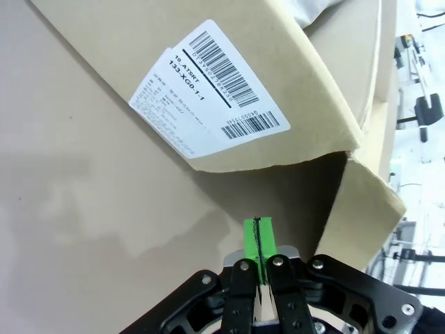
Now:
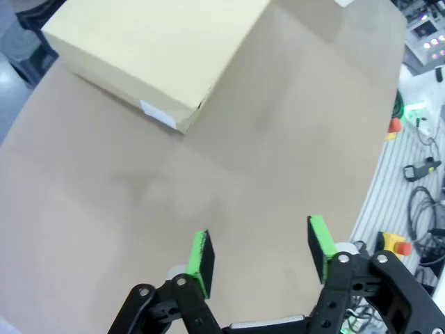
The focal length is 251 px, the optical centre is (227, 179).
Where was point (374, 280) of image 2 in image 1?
on the gripper
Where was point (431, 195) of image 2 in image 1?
[383, 246]
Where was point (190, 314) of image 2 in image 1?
on the gripper
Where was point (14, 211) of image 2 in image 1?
out of view
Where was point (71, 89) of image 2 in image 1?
out of view
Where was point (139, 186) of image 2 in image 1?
[101, 271]
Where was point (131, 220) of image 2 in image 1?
out of view
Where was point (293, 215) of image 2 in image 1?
hidden
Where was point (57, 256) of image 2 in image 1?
out of view
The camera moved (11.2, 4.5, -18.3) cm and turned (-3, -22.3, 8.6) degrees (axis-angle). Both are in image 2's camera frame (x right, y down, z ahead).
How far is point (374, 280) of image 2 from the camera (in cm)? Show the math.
Match in image 1: it moves with the camera, so can't triangulate
Depth ≈ 8.9 cm
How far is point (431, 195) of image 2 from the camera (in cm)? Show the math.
Match in image 1: (383, 246)
Lens distortion: too large to triangulate
Depth ≈ 67.0 cm
